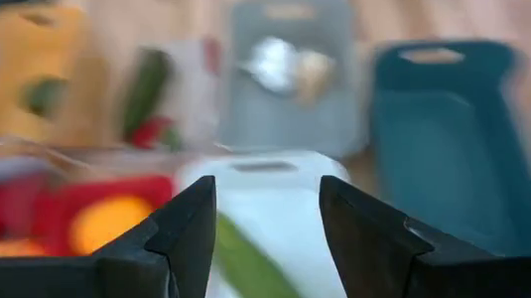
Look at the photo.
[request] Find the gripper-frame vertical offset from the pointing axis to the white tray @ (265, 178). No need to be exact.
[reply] The up/down move of the end effector in its own frame that lines it up with the white tray @ (265, 178) is 4 in down.
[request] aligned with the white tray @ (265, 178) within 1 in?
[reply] no
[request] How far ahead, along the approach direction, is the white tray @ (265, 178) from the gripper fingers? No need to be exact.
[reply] Along the gripper's pointing direction, the white tray @ (265, 178) lies ahead of the fingertips by 7 in.
